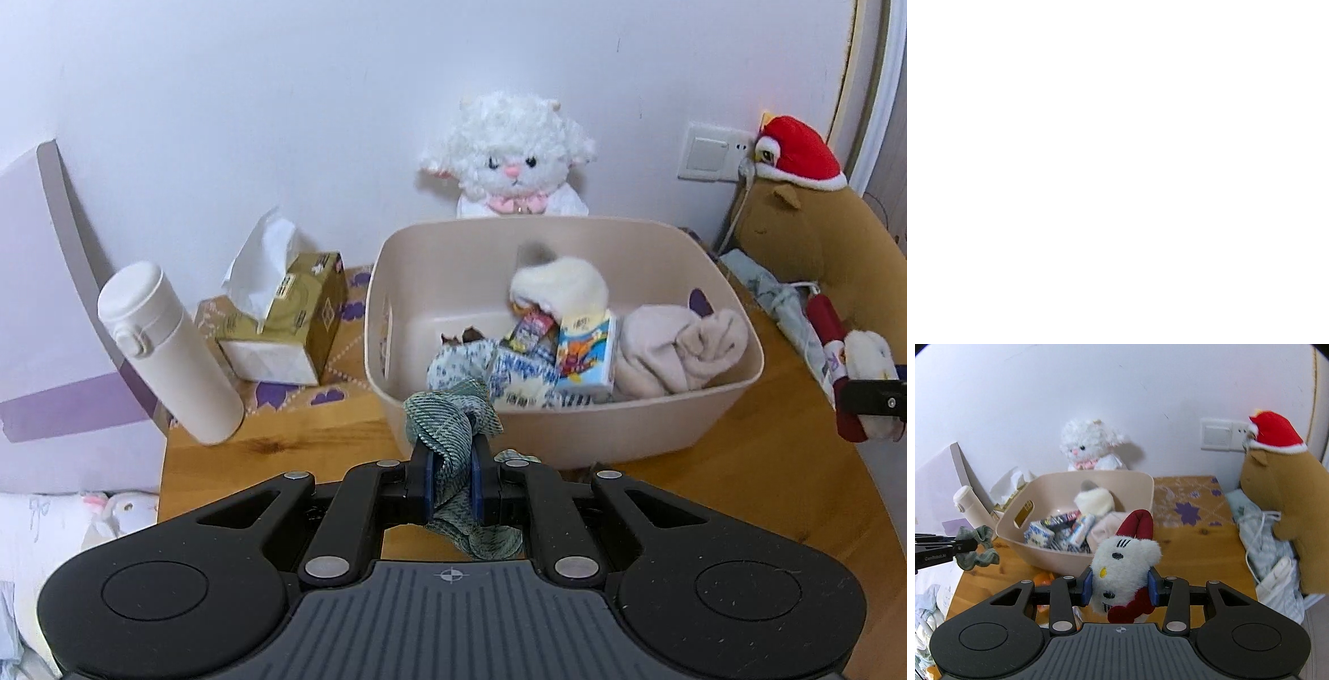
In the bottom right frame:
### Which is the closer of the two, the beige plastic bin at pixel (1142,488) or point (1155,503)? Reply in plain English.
Looking at the beige plastic bin at pixel (1142,488) and point (1155,503), the camera sits closer to the beige plastic bin at pixel (1142,488).

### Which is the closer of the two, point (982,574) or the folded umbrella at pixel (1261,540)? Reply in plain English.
Looking at point (982,574) and the folded umbrella at pixel (1261,540), the camera sits closer to the folded umbrella at pixel (1261,540).

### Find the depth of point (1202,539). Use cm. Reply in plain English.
Relative to the camera, point (1202,539) sits at a depth of 38.5 cm.

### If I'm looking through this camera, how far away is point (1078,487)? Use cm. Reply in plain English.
From the lens, point (1078,487) is about 44.6 cm away.

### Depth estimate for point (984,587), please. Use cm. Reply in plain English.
Point (984,587) sits 38.2 cm from the camera.

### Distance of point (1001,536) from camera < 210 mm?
nope

